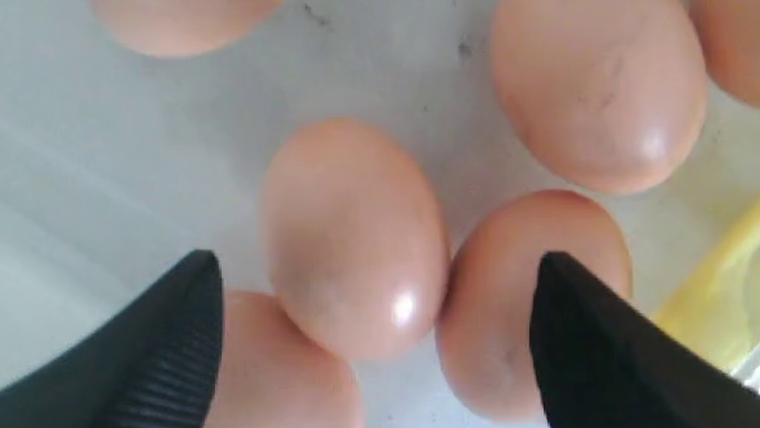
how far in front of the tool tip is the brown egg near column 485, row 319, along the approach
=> 12 millimetres
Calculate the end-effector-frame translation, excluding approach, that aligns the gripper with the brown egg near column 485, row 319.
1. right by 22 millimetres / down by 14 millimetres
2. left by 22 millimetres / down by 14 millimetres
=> 1
